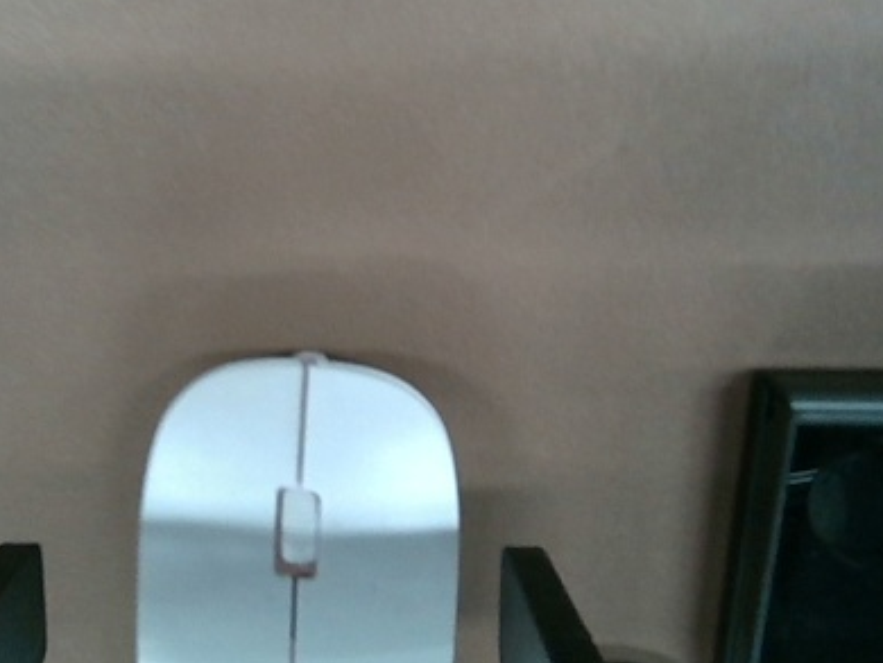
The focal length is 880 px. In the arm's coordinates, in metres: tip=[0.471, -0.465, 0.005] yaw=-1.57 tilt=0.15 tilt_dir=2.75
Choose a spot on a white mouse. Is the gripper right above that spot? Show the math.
White mouse: pixel (302, 593)
Spot straight below the gripper: (271, 606)
Gap right in the image ~ 0.007 m
Gap up in the image ~ 0.010 m
Image right, in the arm's axes = (cos(yaw), sin(yaw)) = (cos(-1.57), sin(-1.57)) = (0.001, -1.000)
Image up, in the arm's axes = (-sin(yaw), cos(yaw)) = (1.000, 0.001)
Move = gap right * image right + gap up * image up = 0.007 * (0.001, -1.000) + 0.010 * (1.000, 0.001) = (0.010, -0.007) m
Goal = tip + move = (0.471, -0.465) + (0.010, -0.007) = (0.481, -0.472) m
Distance to move = sqrt(0.010**2 + (-0.007)**2) = 0.012 m
Lined up (within 0.02 m)? 0.012 < 0.02, so yes
